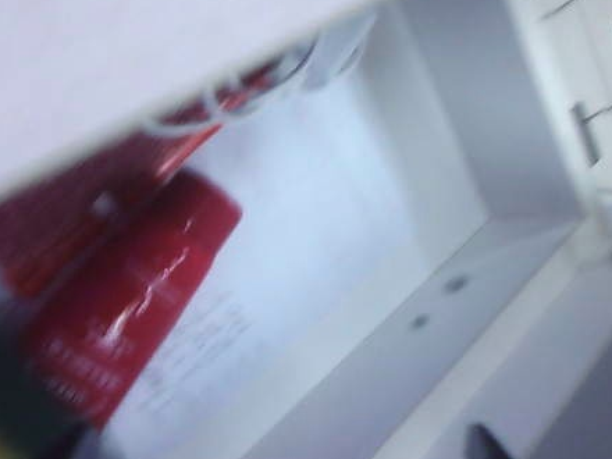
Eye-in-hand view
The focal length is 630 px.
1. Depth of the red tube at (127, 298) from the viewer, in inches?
8.8 inches, roughly.
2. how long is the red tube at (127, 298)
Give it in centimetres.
Best guess, 9.0 centimetres.
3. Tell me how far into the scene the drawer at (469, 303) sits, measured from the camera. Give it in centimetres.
Somewhere near 31.7 centimetres.
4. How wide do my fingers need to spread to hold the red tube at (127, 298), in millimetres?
roughly 39 millimetres
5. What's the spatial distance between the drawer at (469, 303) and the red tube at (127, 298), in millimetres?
About 169 millimetres apart.
